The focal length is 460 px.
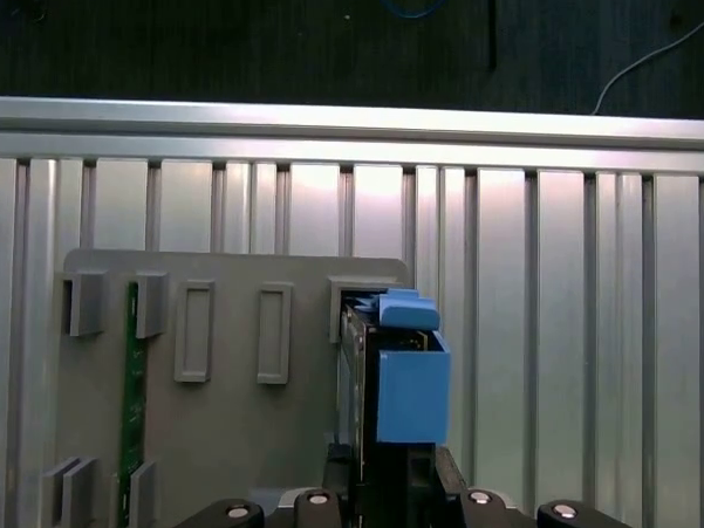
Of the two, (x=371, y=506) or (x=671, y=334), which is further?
(x=671, y=334)

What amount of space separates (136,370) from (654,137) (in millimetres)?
354

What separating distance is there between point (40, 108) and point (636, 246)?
15.22 inches

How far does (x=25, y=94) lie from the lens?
1.07 metres

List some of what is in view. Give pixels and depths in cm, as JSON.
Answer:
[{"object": "disk", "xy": [410, 390], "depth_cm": 12.6}, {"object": "stand", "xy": [219, 437], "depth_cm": 27.7}]

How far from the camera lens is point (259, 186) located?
289mm

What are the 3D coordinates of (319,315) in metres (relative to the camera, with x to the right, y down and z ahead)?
(-0.020, 0.031, 0.280)

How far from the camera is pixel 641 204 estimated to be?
300 mm

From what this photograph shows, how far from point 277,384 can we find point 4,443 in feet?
0.55

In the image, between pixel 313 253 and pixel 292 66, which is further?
pixel 292 66

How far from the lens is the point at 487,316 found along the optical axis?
294 mm

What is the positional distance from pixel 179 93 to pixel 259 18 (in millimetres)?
259

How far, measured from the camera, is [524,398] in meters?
0.29

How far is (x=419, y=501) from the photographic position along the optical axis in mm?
127

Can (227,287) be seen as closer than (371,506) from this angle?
No

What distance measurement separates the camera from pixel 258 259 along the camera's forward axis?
279 mm

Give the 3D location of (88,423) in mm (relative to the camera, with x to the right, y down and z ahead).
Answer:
(-156, 94, 274)

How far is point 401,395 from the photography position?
12.6cm
